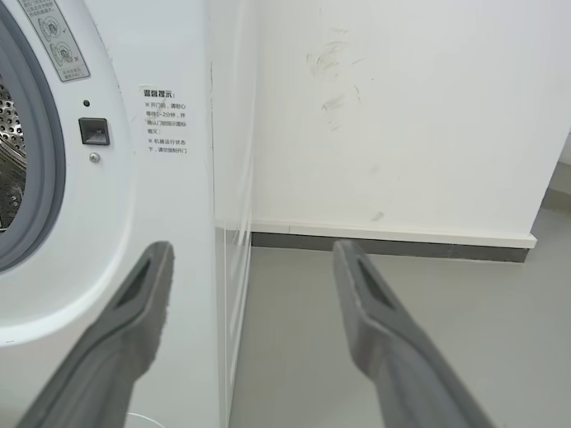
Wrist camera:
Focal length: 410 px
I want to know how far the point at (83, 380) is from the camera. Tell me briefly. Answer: Depth: 2.7 inches.
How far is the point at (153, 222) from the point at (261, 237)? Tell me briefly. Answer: 28.7 inches
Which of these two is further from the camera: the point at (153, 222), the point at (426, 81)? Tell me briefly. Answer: The point at (426, 81).
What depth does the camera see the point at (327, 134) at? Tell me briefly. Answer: 37.0 inches, roughly.
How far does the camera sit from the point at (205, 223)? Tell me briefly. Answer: About 13.5 inches.
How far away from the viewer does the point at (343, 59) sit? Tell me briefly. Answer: 34.2 inches, roughly.
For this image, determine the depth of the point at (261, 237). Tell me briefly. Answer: Around 42.0 inches.
